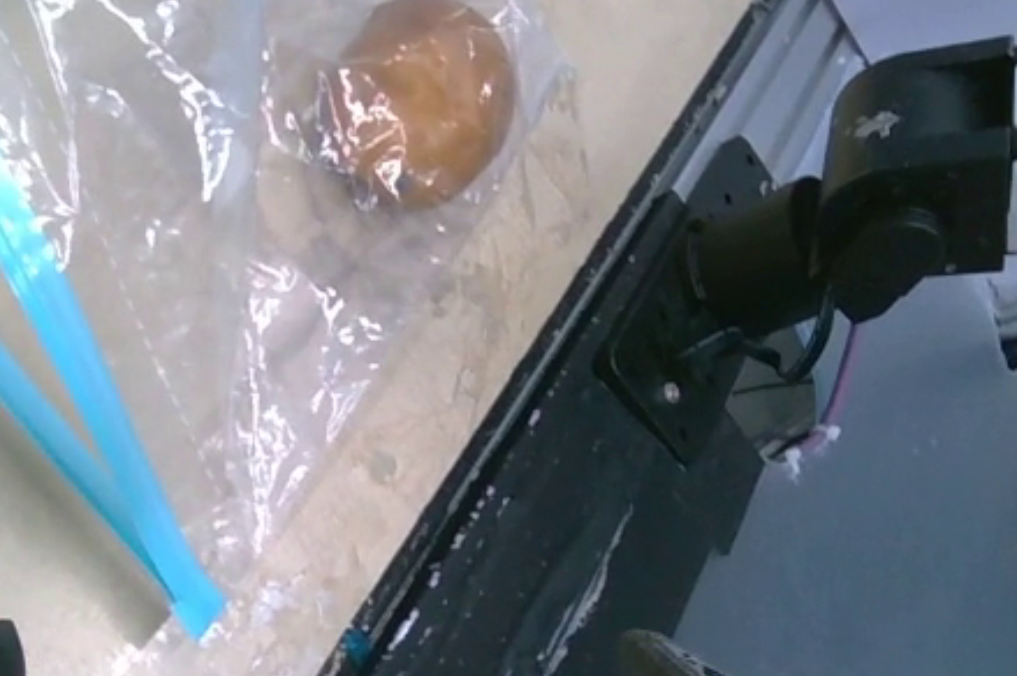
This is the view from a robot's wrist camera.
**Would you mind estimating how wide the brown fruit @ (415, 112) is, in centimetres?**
6.4 centimetres wide.

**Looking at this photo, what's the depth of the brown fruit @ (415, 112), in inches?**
Somewhere near 13.8 inches.

